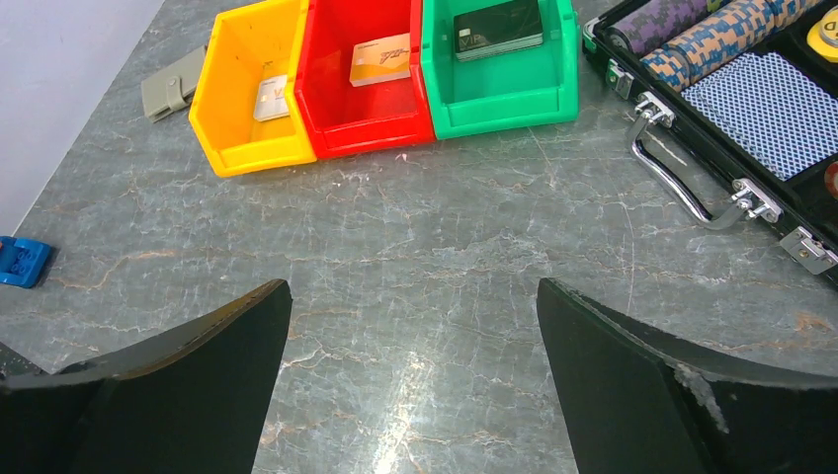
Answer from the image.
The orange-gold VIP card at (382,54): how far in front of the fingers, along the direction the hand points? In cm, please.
36.7 cm

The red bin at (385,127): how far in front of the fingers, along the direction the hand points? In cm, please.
23.8 cm

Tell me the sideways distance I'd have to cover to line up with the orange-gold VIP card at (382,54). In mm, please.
left: 36 mm

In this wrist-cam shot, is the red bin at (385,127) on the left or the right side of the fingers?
left

